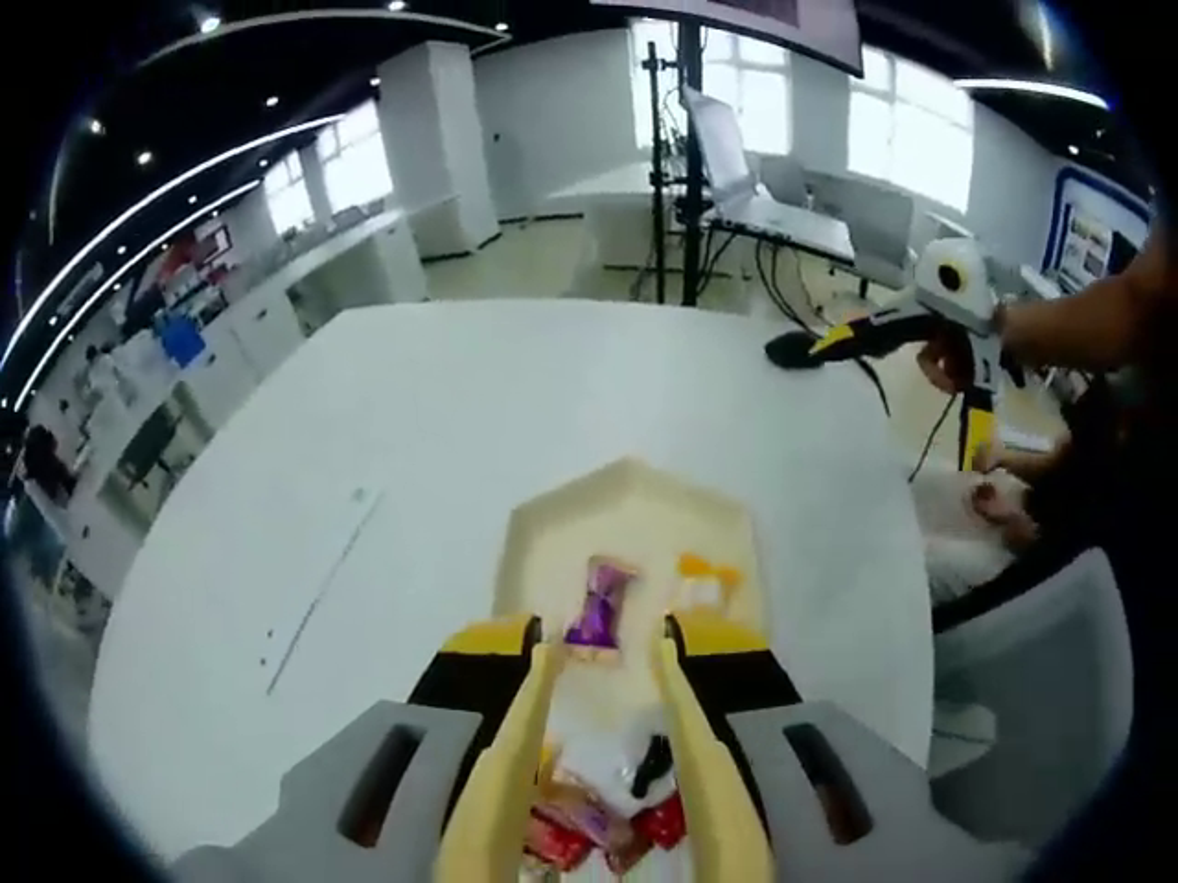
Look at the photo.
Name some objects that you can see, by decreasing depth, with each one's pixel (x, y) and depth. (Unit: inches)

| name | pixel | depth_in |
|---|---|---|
| gray office chair | [348, 217] | 119.7 |
| gray office chair | [785, 179] | 118.7 |
| gray office chair | [878, 217] | 74.4 |
| silver laptop | [739, 199] | 24.5 |
| beige hexagonal tray | [641, 516] | 13.4 |
| purple wrapped candy | [608, 580] | 10.9 |

